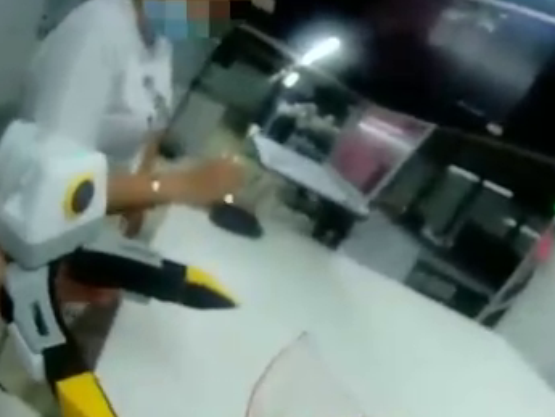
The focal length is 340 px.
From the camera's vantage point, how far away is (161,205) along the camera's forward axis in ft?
1.772

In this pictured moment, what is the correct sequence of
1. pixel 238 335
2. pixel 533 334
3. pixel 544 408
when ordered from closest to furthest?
pixel 238 335 < pixel 544 408 < pixel 533 334

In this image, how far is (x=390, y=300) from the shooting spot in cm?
69.2

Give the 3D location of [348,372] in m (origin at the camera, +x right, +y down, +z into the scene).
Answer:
(0.078, 0.191, 0.361)

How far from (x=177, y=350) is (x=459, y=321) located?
85.7 cm

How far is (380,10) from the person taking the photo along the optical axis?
2.800 feet

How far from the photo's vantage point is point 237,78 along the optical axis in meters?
3.835

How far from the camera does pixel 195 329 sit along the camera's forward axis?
1.013 ft

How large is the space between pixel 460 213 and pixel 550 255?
1.416m

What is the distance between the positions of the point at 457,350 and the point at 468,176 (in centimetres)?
356.6

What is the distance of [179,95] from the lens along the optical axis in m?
3.532

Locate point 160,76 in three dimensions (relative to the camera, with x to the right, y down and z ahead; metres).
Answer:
(-0.249, -0.271, 0.635)

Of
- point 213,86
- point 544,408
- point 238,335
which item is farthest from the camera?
point 213,86

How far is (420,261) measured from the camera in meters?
2.202

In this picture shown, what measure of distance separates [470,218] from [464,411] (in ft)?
11.421

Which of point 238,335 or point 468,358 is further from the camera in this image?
point 468,358

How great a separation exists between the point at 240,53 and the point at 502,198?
338.1cm

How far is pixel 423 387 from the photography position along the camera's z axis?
402 millimetres

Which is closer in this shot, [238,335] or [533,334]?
[238,335]

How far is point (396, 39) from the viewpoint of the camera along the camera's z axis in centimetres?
78.4

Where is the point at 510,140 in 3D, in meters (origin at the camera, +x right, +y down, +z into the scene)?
(2.590, -0.895, 3.224)

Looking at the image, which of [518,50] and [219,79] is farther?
[219,79]

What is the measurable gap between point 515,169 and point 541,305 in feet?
5.668
